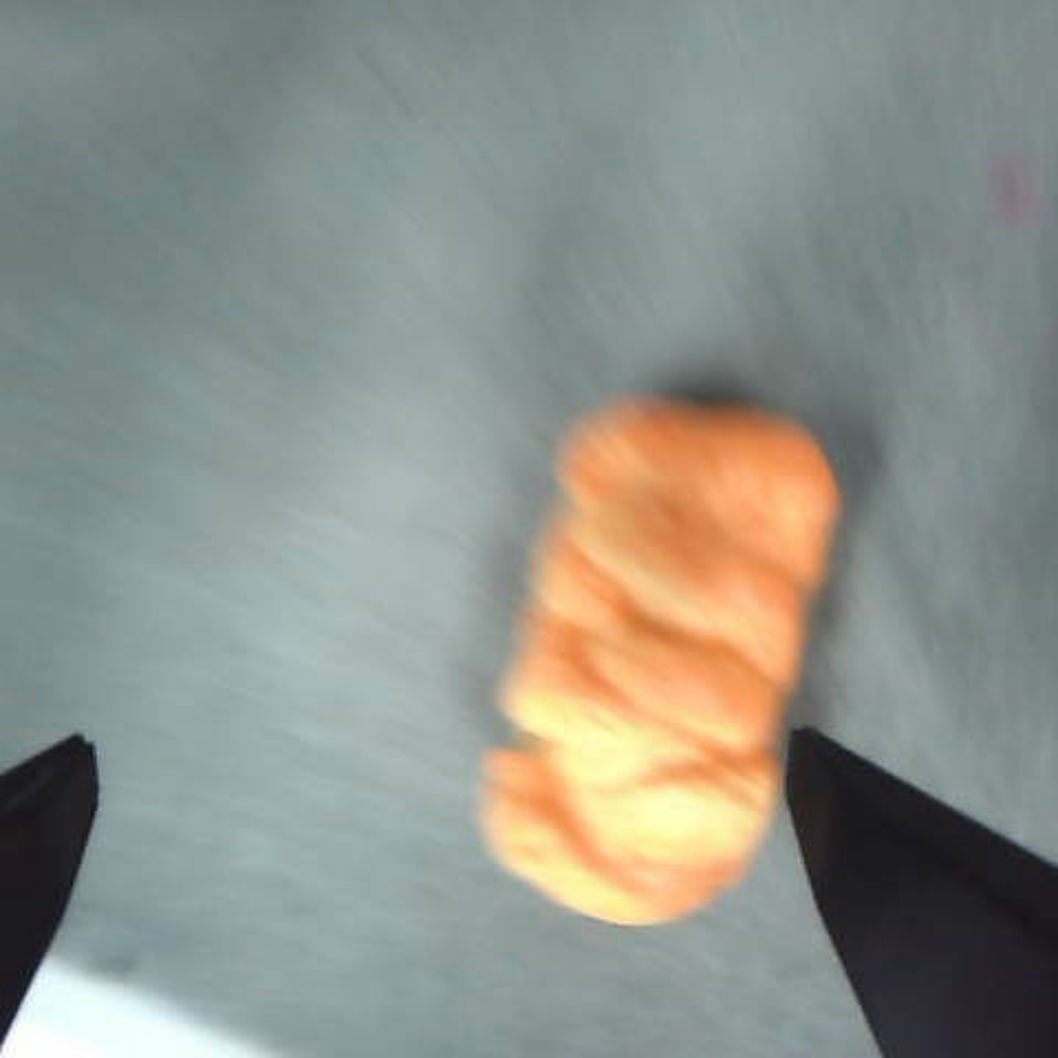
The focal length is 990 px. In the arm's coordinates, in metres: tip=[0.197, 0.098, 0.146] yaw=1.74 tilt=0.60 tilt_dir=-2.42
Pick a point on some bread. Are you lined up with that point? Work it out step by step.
Bread: at (666, 649)
Where the gripper would land if lowered straight down: (591, 720)
Offset right in the image ≈ 0.016 m
Offset up in the image ≈ 0.015 m
Image right, in the arm's axes = (cos(yaw), sin(yaw)) = (cos(1.74), sin(1.74)) = (-0.168, 0.986)
Image up, in the arm's axes = (-sin(yaw), cos(yaw)) = (-0.986, -0.168)
Move = offset right · image right + offset up · image up = 0.016 · (-0.168, 0.986) + 0.015 · (-0.986, -0.168) = (-0.017, 0.013) m
New position = tip + move = (0.197, 0.098) + (-0.017, 0.013) = (0.180, 0.111) m
Length of the move = √((-0.017)² + 0.013²) = 0.021 m
Lined up (within 0.02 m)? 0.021 ≥ 0.02, so no
